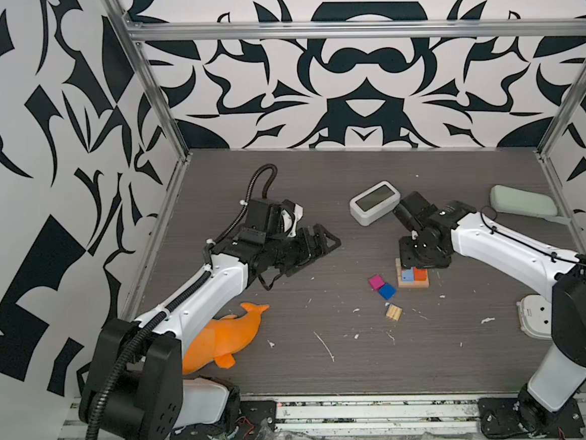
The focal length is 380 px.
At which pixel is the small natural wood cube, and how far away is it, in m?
(393, 312), 0.883 m
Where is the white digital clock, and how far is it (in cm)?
(376, 201), 104.7 cm
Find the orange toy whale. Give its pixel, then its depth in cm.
(216, 342), 79.6 cm
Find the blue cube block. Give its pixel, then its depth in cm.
(387, 291), 93.1 cm
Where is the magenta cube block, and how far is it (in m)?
(376, 282), 0.939 m
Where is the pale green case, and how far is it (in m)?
(513, 199), 1.083 m
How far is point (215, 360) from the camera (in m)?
0.792
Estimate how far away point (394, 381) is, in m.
0.803
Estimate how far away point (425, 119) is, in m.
1.199
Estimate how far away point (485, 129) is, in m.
1.225
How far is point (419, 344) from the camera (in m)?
0.852
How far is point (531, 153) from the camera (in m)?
1.252
